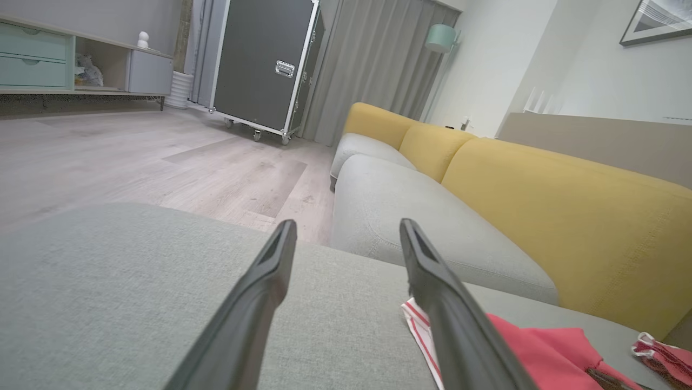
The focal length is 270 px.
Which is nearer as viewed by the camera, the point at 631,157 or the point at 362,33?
the point at 631,157

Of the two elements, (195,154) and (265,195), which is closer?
(265,195)

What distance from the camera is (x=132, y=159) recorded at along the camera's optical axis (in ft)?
4.31

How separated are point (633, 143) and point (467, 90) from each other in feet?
5.44

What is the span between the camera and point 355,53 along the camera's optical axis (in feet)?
10.68

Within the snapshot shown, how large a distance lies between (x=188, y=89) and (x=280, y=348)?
323.9 cm

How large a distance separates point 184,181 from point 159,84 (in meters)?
1.58

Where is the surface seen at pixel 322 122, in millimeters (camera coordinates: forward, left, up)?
(3509, 303, 1116)

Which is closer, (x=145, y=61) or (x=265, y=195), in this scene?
(x=265, y=195)

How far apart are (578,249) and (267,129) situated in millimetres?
2369

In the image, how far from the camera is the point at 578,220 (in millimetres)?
727

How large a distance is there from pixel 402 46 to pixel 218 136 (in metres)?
2.48

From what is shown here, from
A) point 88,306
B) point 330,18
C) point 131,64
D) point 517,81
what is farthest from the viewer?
point 330,18

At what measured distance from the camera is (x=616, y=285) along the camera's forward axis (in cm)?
60.7

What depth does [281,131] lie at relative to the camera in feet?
8.08

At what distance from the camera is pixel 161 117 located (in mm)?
2227

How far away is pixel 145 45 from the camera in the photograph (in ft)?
7.17

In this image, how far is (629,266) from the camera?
1.937 ft

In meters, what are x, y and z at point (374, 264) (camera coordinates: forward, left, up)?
(0.413, -0.045, -0.090)

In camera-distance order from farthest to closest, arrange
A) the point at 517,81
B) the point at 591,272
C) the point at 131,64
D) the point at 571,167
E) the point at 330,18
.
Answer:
the point at 330,18
the point at 131,64
the point at 517,81
the point at 571,167
the point at 591,272

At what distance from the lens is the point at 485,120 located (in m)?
1.95

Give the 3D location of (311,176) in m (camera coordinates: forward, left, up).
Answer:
(2.050, 0.260, 0.232)

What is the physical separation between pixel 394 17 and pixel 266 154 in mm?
2440
